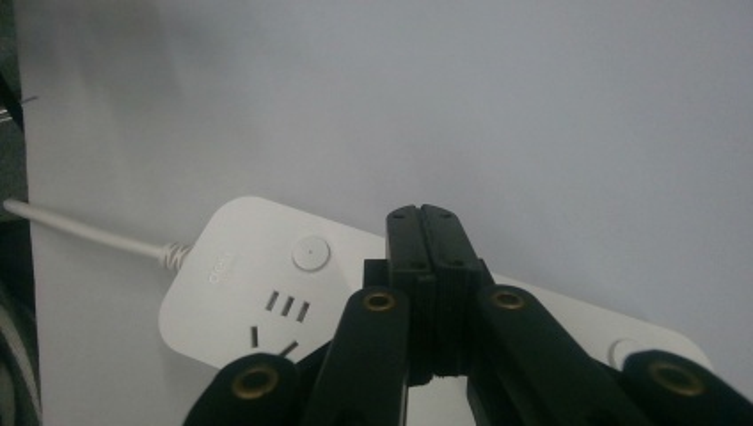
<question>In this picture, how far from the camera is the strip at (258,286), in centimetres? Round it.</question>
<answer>15 cm</answer>
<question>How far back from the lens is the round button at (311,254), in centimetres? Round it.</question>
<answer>16 cm</answer>
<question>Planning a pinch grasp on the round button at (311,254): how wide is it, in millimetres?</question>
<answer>14 mm</answer>
